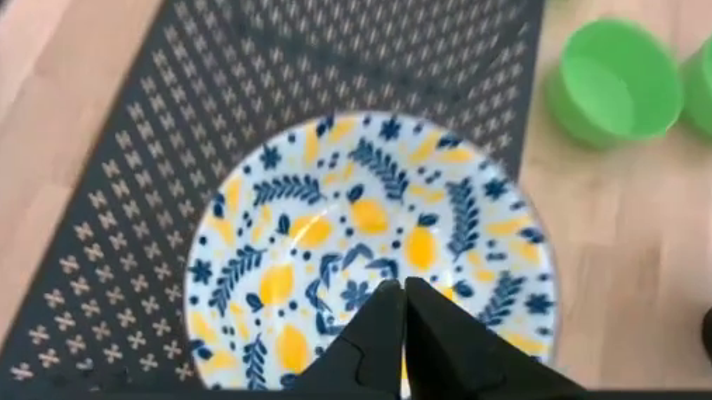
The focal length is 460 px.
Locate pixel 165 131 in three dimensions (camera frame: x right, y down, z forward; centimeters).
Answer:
(-15.3, -5.5, 36.3)

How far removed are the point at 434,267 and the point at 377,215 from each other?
0.033 metres

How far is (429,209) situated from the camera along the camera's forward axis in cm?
18.7

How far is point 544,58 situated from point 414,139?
362 mm

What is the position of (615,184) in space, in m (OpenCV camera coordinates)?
(0.250, -0.015, 0.439)

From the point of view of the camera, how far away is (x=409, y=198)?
18.7cm

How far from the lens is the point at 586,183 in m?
0.435

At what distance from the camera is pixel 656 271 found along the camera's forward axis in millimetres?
411

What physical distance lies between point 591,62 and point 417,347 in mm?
481

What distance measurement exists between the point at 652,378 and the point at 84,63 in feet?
1.798

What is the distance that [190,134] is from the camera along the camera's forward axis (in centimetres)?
36.7

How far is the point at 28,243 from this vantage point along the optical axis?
33.5 cm

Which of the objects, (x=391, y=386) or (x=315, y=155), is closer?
(x=391, y=386)

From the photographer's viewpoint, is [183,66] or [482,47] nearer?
[183,66]

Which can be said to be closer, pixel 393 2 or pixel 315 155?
pixel 315 155

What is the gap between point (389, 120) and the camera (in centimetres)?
17.0

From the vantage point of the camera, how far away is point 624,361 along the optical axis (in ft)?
1.251

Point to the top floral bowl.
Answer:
(322, 230)
